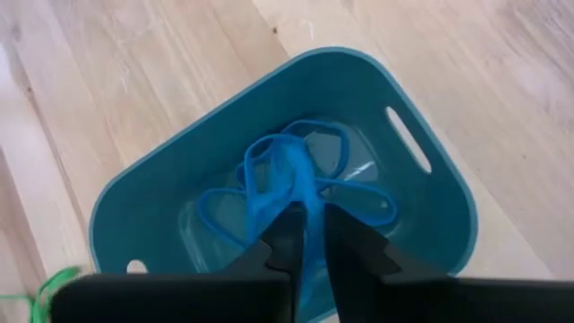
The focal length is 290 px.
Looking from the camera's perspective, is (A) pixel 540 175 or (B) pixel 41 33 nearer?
(A) pixel 540 175

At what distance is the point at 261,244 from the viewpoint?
70mm

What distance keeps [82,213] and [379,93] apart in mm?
220

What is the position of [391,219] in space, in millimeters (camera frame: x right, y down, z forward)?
(56, 30, 156)

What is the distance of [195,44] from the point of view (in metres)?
0.21

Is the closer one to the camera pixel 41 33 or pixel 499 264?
pixel 499 264

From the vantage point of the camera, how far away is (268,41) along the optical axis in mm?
194

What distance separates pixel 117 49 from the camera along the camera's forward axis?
8.76 inches

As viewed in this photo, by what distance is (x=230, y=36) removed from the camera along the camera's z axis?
0.659 ft

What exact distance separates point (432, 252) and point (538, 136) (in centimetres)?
9.3

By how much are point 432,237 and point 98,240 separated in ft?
0.50

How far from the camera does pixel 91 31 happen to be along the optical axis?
231 mm

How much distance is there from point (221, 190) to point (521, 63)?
0.18m

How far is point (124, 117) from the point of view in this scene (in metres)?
0.21

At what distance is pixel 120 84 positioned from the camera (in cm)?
21.8

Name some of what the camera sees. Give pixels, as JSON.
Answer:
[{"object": "blue basket", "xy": [430, 260]}, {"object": "blue rubber band", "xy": [286, 179]}]

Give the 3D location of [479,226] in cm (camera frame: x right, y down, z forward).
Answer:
(10.1, 3.4, 15.2)

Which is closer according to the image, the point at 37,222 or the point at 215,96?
the point at 215,96
